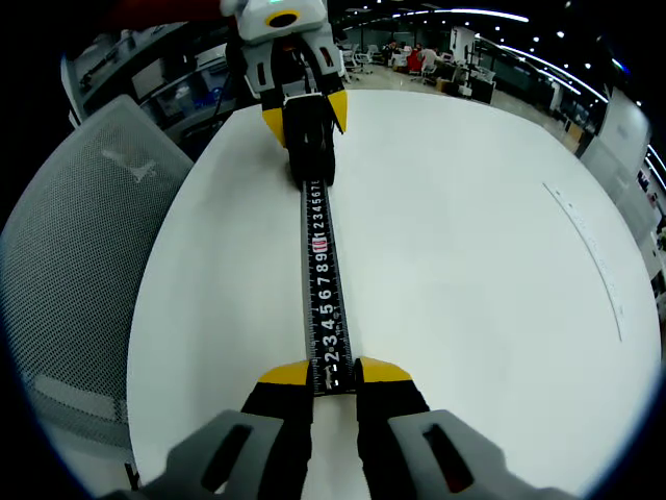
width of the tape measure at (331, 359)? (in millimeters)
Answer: Roughly 23mm.
